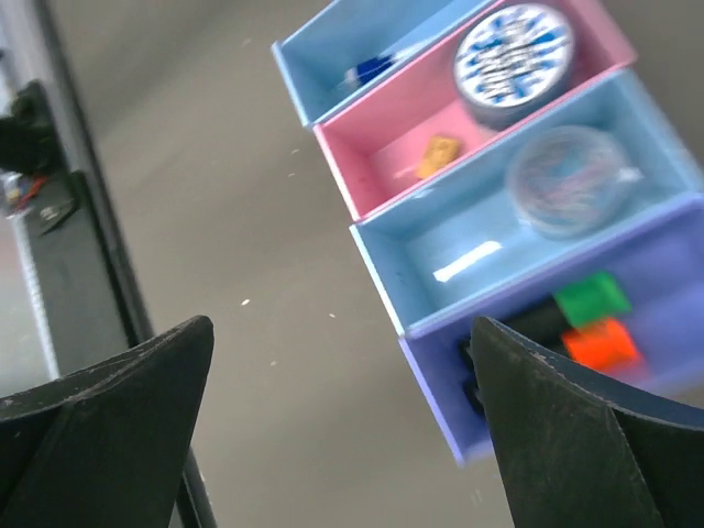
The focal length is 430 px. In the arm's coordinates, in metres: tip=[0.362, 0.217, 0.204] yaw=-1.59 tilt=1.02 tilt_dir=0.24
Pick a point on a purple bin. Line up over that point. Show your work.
Purple bin: at (656, 261)
Where the gripper would land: (416, 319)
Error right in the picture ~ 0.137 m
Error up in the picture ~ 0.036 m
Picture right, in the arm's axes = (cos(yaw), sin(yaw)) = (cos(-1.59), sin(-1.59)) = (-0.019, -1.000)
Picture up, in the arm's axes = (-sin(yaw), cos(yaw)) = (1.000, -0.019)
Move = error right * picture right + error up * picture up = 0.137 * (-0.019, -1.000) + 0.036 * (1.000, -0.019) = (0.033, -0.138) m
Target = tip + move = (0.362, 0.217) + (0.033, -0.138) = (0.395, 0.079) m
Distance to move = sqrt(0.033**2 + (-0.138)**2) = 0.142 m
Lined up to begin with (within 0.02 m)? 0.142 >= 0.02, so no
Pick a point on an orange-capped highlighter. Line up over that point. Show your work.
Orange-capped highlighter: at (602, 345)
Where the gripper would land: (416, 319)
Error right in the picture ~ 0.104 m
Error up in the picture ~ -0.016 m
Picture right, in the arm's axes = (cos(yaw), sin(yaw)) = (cos(-1.59), sin(-1.59)) = (-0.019, -1.000)
Picture up, in the arm's axes = (-sin(yaw), cos(yaw)) = (1.000, -0.019)
Move = error right * picture right + error up * picture up = 0.104 * (-0.019, -1.000) + (-0.016) * (1.000, -0.019) = (-0.018, -0.104) m
Target = tip + move = (0.362, 0.217) + (-0.018, -0.104) = (0.344, 0.113) m
Distance to move = sqrt((-0.018)**2 + (-0.104)**2) = 0.106 m
Lined up to begin with (within 0.02 m)? 0.106 >= 0.02, so no
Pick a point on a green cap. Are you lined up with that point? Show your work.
Green cap: at (590, 299)
Where the gripper would land: (416, 319)
Error right in the picture ~ 0.098 m
Error up in the picture ~ 0.012 m
Picture right, in the arm's axes = (cos(yaw), sin(yaw)) = (cos(-1.59), sin(-1.59)) = (-0.019, -1.000)
Picture up, in the arm's axes = (-sin(yaw), cos(yaw)) = (1.000, -0.019)
Move = error right * picture right + error up * picture up = 0.098 * (-0.019, -1.000) + 0.012 * (1.000, -0.019) = (0.010, -0.098) m
Target = tip + move = (0.362, 0.217) + (0.010, -0.098) = (0.372, 0.119) m
Distance to move = sqrt(0.010**2 + (-0.098)**2) = 0.099 m
Lined up (within 0.02 m)? 0.099 >= 0.02, so no
